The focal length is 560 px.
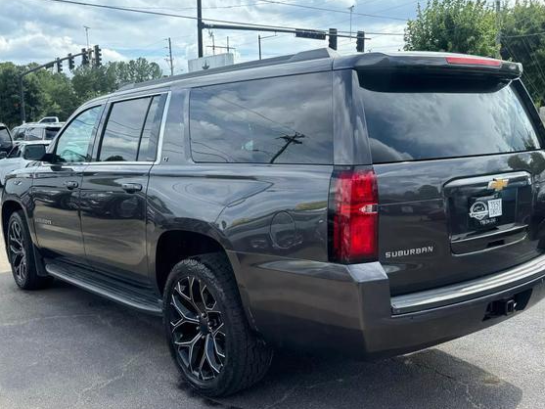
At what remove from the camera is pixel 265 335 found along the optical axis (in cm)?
302

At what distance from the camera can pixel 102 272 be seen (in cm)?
452

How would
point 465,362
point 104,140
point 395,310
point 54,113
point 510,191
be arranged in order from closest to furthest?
1. point 395,310
2. point 510,191
3. point 465,362
4. point 104,140
5. point 54,113

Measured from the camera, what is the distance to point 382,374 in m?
3.66

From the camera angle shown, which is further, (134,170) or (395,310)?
(134,170)

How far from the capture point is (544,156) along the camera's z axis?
3510 mm

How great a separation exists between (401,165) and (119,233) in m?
2.20

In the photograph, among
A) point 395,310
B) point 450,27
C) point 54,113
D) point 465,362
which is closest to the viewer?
point 395,310

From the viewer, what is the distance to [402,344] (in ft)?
8.73

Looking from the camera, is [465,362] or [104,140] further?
[104,140]

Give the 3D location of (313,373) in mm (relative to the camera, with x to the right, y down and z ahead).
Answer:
(275, 1130, 3716)

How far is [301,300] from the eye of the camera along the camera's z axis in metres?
2.75

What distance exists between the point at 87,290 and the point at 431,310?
2.97 metres

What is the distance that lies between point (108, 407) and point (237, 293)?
1064 millimetres

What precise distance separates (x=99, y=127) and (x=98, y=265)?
3.72 ft

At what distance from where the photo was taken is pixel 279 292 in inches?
112

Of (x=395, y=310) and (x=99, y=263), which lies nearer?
(x=395, y=310)

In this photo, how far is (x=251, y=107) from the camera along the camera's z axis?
323cm

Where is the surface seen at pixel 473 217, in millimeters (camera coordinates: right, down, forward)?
(1045, 69, 2923)

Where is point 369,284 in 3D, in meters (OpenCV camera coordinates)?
(0.44, 0.36, 2.54)

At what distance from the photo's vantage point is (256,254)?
9.58ft

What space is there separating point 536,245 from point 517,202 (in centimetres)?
40

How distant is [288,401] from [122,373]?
121cm
